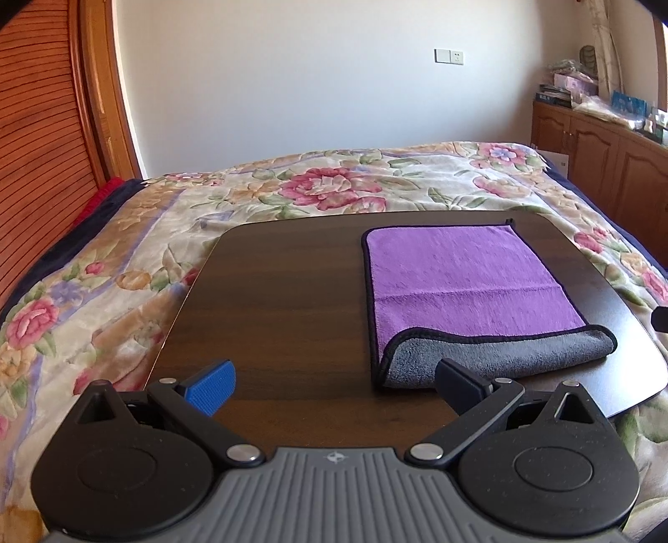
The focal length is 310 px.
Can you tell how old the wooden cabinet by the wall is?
No, I can't tell the cabinet's age from this photo.
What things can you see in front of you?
I can see a purple and grey cloth on a dark wooden board, a bed with a floral cover, a wooden cabinet with assorted items on top, a white wall with switches or sockets, and my own gripper.
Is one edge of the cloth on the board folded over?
Yes, the edge nearest you is folded over, showing its grey underside.
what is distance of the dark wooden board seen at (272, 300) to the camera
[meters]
0.404 m
